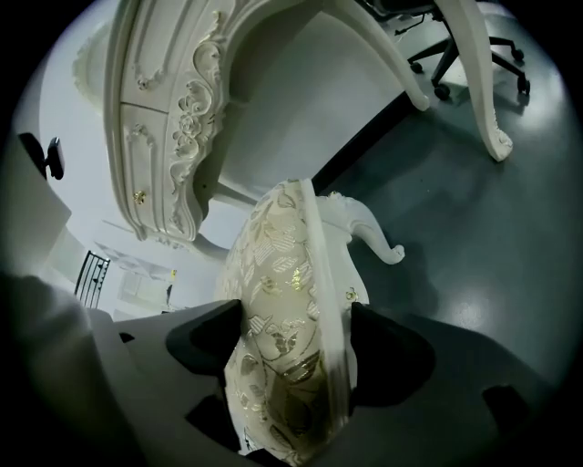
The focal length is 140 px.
Report the depth value at the spot at pixel (326, 157). (in inches) Leave out the unit. 24.4
distance from camera to the spot at pixel (282, 174) in inches? Leave out the unit. 27.8
How far is the spot at pixel (168, 254) from where the picture was taken in inches? Leave out the unit. 46.6
how far away is the spot at pixel (293, 171) from the camera in this shot
(in inches) Leave out the unit. 27.3
